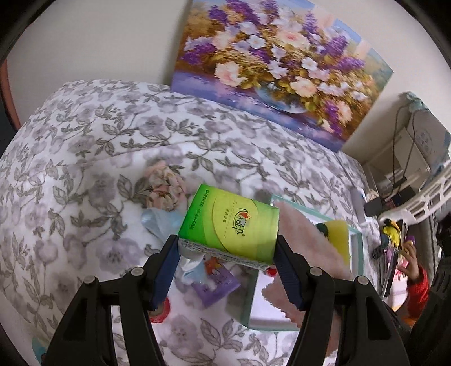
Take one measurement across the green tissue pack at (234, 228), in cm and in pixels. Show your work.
Physical span ≈ 6.1 cm
Endpoints: (186, 213), (275, 241)
Apparent span = √((275 − 186)² + (241 − 213)²) = 93 px
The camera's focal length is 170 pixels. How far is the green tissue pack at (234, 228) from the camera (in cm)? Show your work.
Depth = focal length × physical span / apparent span = 170 × 6.1 / 93 = 11.2 cm
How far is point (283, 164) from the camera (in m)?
0.396
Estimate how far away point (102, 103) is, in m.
0.340
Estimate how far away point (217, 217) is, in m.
0.111
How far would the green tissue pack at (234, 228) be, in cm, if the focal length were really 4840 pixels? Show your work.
Depth = focal length × physical span / apparent span = 4840 × 6.1 / 93 = 317.5 cm
